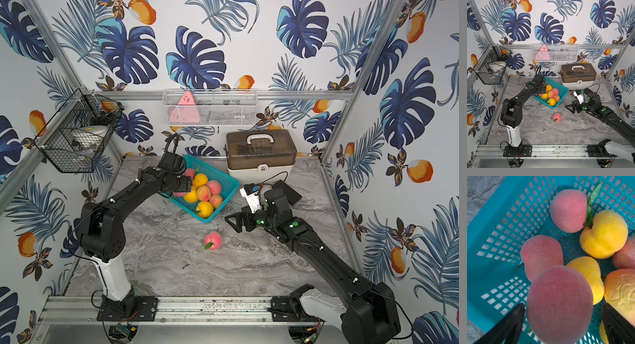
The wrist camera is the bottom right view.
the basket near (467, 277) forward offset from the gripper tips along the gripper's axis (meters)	0.03
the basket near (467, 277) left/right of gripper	left
